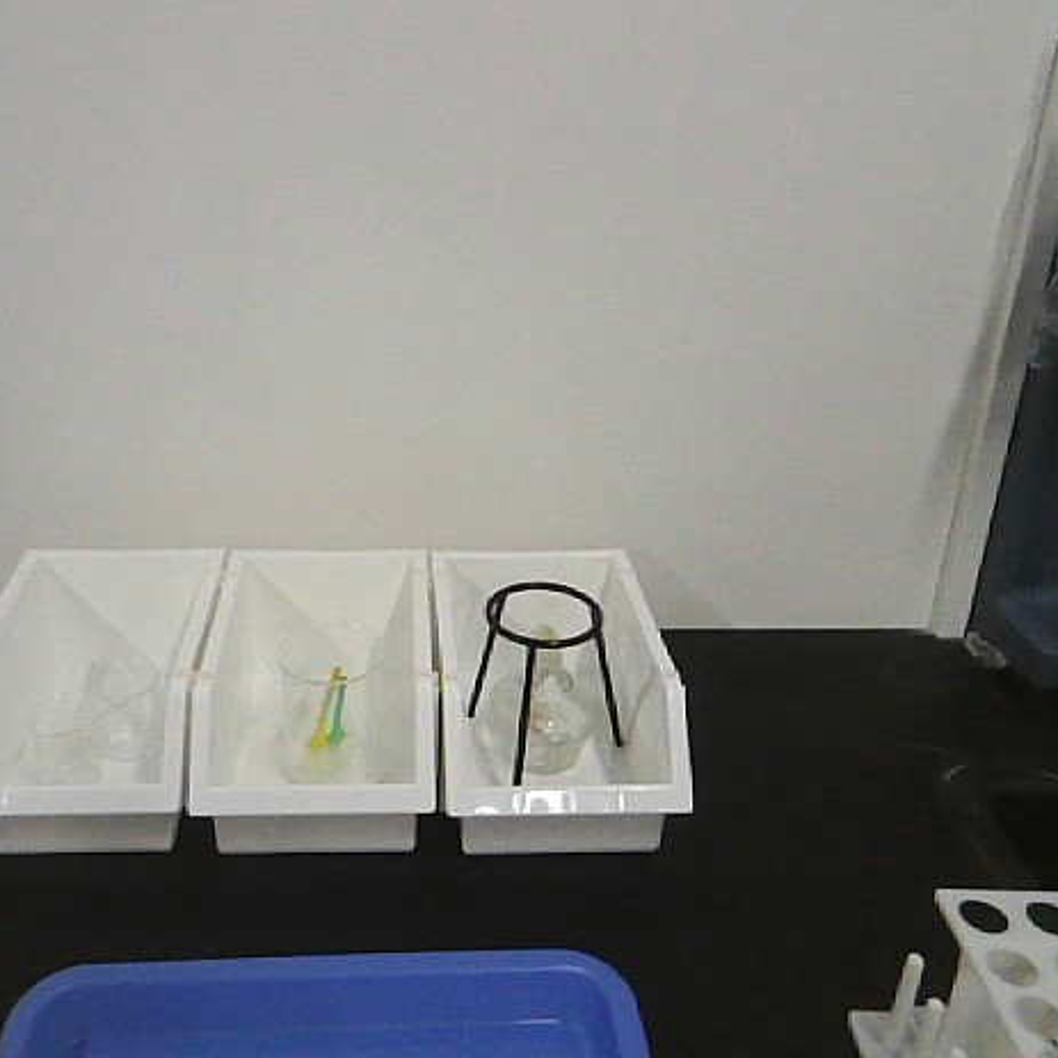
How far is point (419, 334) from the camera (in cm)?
88.1
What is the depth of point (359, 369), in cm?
89.1
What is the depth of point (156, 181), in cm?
83.0
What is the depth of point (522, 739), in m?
0.824
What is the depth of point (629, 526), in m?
0.948
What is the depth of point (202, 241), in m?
0.846
